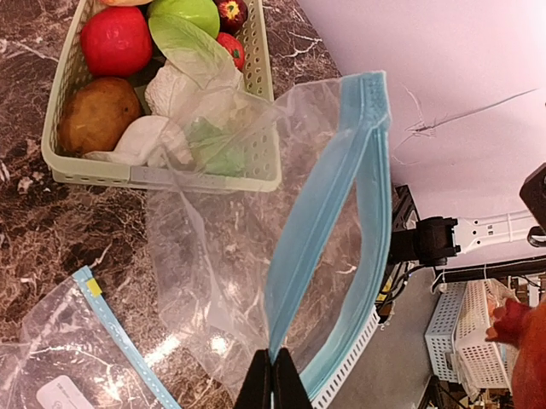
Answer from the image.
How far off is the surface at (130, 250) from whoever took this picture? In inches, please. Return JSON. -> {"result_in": 9.9}
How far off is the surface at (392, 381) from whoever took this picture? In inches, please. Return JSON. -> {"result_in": 19.7}
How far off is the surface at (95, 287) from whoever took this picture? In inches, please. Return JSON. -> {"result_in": 8.2}
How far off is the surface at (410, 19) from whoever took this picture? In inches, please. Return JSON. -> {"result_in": 19.0}
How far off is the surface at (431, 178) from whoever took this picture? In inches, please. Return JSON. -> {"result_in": 25.7}
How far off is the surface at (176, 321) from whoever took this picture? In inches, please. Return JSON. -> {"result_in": 10.4}
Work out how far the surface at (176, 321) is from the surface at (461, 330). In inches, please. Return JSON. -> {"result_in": 26.7}
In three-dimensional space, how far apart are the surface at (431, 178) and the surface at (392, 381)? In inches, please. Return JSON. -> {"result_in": 19.1}
